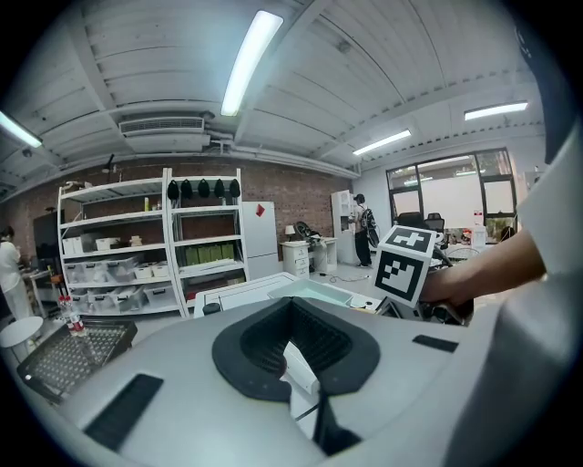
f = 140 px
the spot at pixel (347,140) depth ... 94 in
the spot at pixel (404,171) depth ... 126 in
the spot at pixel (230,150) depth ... 85 in
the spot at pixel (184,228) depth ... 81 in
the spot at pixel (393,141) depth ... 99 in
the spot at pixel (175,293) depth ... 56 in
